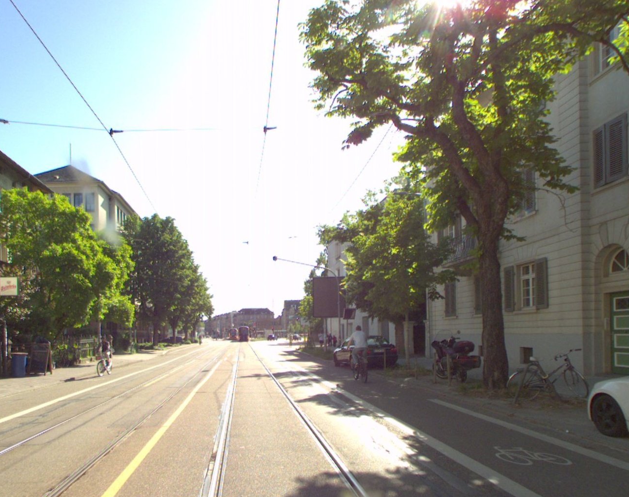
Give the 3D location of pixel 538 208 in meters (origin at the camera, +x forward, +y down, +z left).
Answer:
(17.88, -1.14, -7.30)

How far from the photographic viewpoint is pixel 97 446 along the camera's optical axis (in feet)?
19.4

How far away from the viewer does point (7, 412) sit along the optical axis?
28.9 feet

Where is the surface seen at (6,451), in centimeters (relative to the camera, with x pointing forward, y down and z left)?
(540, 262, 412)

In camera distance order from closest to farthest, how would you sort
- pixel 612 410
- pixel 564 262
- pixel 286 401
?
pixel 612 410 → pixel 286 401 → pixel 564 262

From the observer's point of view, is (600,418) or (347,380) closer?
(600,418)

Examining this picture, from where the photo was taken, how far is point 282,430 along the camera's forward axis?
703 cm

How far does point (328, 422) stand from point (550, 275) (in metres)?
11.9

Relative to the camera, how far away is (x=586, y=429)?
24.7 ft

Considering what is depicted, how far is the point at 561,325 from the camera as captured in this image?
1625 cm

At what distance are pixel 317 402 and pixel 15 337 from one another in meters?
16.1

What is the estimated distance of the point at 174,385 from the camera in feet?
44.6

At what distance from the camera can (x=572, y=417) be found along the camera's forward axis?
8538mm

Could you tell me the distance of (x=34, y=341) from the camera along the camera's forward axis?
19.3m

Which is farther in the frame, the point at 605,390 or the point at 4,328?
the point at 4,328

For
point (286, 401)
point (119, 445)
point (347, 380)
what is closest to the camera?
point (119, 445)

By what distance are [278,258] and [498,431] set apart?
23.5 m

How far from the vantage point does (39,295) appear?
21.8 meters

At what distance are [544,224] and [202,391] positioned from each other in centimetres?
1261

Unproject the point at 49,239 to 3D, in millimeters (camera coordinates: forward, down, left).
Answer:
(24680, -583, 14810)

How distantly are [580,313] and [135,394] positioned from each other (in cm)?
1317

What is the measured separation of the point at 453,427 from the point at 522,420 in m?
1.60

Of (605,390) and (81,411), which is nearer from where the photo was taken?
(605,390)
